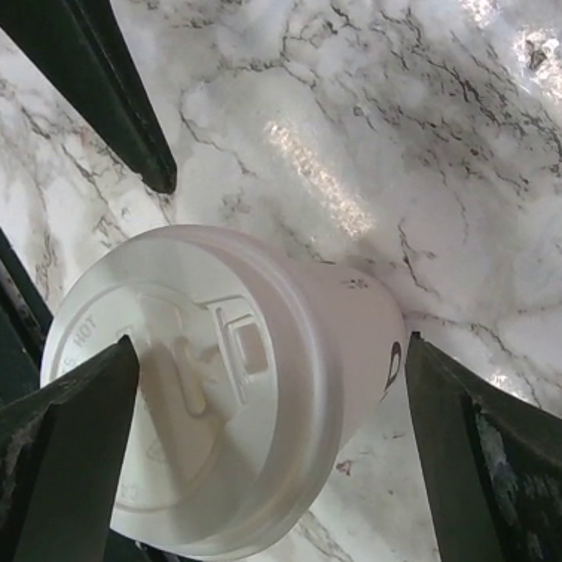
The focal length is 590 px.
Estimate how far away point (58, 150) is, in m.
0.331
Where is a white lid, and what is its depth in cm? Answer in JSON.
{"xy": [202, 443], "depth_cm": 13.9}
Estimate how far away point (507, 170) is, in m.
0.217
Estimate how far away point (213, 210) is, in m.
0.283
